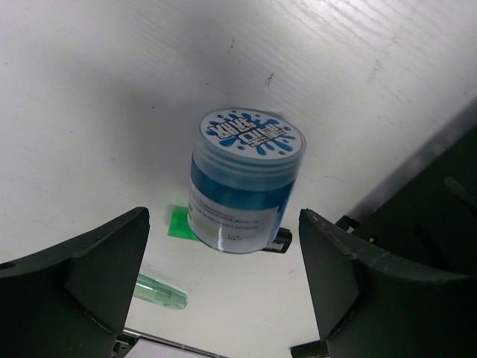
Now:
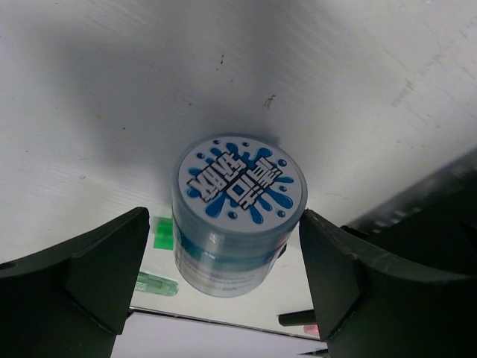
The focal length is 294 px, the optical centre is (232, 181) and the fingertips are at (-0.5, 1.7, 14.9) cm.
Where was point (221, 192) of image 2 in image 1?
[234, 135]
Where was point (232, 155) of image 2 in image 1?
[245, 119]
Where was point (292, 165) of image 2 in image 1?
[295, 130]
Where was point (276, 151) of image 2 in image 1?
[283, 122]
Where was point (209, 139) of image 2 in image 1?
[228, 109]
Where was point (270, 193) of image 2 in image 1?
[274, 141]
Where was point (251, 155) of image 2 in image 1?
[261, 121]
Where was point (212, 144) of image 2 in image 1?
[230, 112]
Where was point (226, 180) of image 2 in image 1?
[239, 130]
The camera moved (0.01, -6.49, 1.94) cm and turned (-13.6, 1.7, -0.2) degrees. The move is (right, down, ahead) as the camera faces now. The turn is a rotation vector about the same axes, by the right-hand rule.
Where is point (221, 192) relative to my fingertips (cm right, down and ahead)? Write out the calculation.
Match in image 1: (234, 135)
Lens distortion: small
Corrected for the turn = (234, 135) rotated by (13.6, -1.7, 0.2) degrees = (225, 59)
Disparity in y = 59 - 192 = -133 px
Pixels from centre = 59 - 181 = -122 px
Depth = (focal length * move down - pixels from centre * move ahead) / disparity = (294 * (-6.49) - (-122) * 1.94) / (-133) = (-1908.06 - (-236.68)) / (-133) = -1671.38 / (-133) = 12.6 cm
Right of the camera = (x - centre x) * depth / focal length = (221 - 232) * 12.6 / 294 = -0.5 cm
Down from the camera = (y - centre y) * depth / focal length = (192 - 181) * 12.6 / 294 = 0.5 cm
From the fingertips = (right, down, depth) - fingertips = (-0.5, 0.5, 12.6) - (-0.5, 1.7, 14.9) = (0.0, -1.2, -2.3) cm
Between the fingers? no
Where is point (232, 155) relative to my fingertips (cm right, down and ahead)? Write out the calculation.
Match in image 1: (245, 119)
Lens distortion: small
Corrected for the turn = (245, 119) rotated by (13.6, -1.7, 0.2) degrees = (237, 41)
Disparity in y = 41 - 155 = -114 px
Pixels from centre = 41 - 181 = -140 px
Depth = (focal length * move down - pixels from centre * move ahead) / disparity = (294 * (-6.49) - (-140) * 1.94) / (-114) = (-1908.06 - (-271.6)) / (-114) = -1636.46 / (-114) = 14.4 cm
Right of the camera = (x - centre x) * depth / focal length = (232 - 232) * 14.4 / 294 = 0.0 cm
Down from the camera = (y - centre y) * depth / focal length = (155 - 181) * 14.4 / 294 = -1.3 cm
From the fingertips = (right, down, depth) - fingertips = (0.0, -1.3, 14.4) - (-0.5, 1.7, 14.9) = (0.5, -3.0, -0.5) cm
Between the fingers? no
